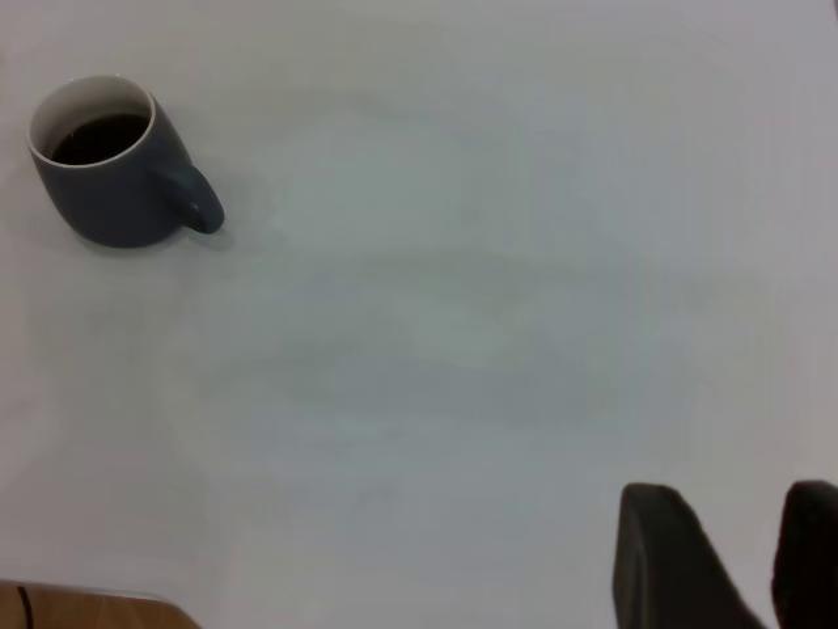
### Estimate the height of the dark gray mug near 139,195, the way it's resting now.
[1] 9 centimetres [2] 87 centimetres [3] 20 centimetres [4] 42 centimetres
[1] 9 centimetres

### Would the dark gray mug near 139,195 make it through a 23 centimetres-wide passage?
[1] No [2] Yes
[2] Yes

